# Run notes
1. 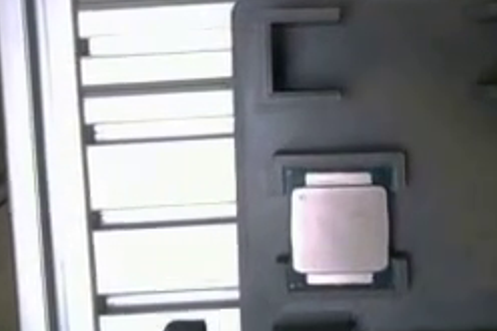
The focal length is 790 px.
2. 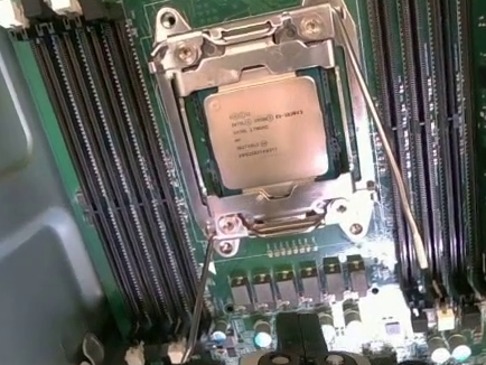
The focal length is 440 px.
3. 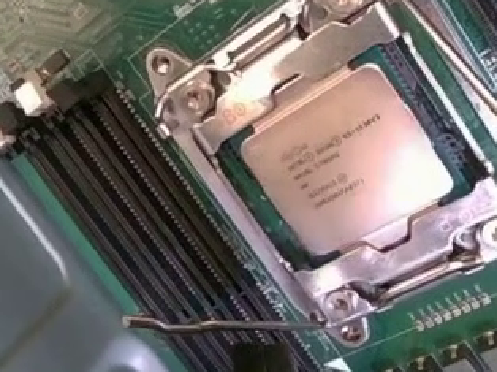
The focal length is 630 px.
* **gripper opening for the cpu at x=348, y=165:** 43 mm
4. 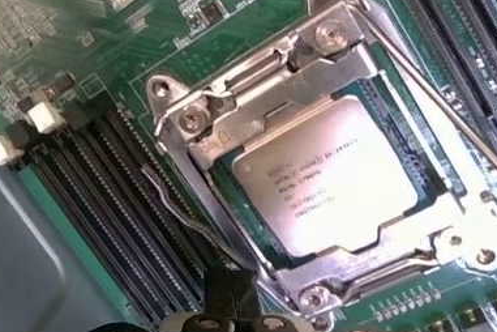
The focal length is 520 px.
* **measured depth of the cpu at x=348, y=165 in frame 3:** 157 mm
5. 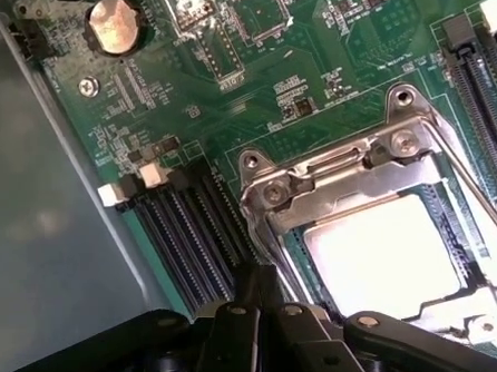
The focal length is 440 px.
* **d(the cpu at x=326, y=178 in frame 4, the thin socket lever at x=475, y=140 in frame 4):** 42 mm
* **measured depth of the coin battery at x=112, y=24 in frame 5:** 158 mm
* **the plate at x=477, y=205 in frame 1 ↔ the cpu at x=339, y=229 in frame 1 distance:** 65 mm
